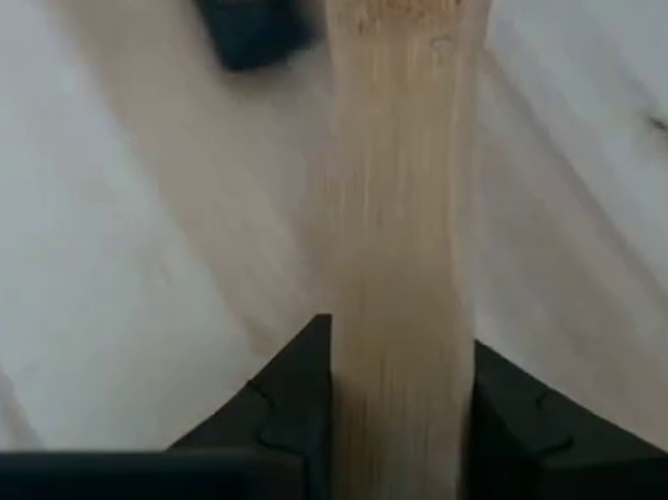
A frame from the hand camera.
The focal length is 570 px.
Q: Which is nearest the camera out of the point at x=98, y=358 and the point at x=246, y=412?
A: When the point at x=98, y=358 and the point at x=246, y=412 are compared by distance to the camera, the closer is the point at x=246, y=412.
Q: What's the distance from my viewpoint to the point at x=450, y=230?
A: The distance between the camera and the point at x=450, y=230 comes out to 0.076 m.
Q: what depth is the point at x=182, y=239 at
A: The distance between the camera and the point at x=182, y=239 comes out to 0.119 m.
Q: which one is more distant the point at x=224, y=93 or the point at x=368, y=290
A: For the point at x=224, y=93 versus the point at x=368, y=290, the deeper object is the point at x=224, y=93.
Q: The point at x=440, y=344 is how far from the camera?
A: Relative to the camera, the point at x=440, y=344 sits at a depth of 0.075 m.
Q: Could you tell me how far apart the point at x=440, y=344 and the point at x=246, y=412 really are?
A: The 3D distance between the point at x=440, y=344 and the point at x=246, y=412 comes to 0.027 m.
Q: How long would a straight line from the point at x=450, y=230 to the point at x=224, y=93 be?
A: A string stretched from the point at x=450, y=230 to the point at x=224, y=93 would measure 0.071 m.
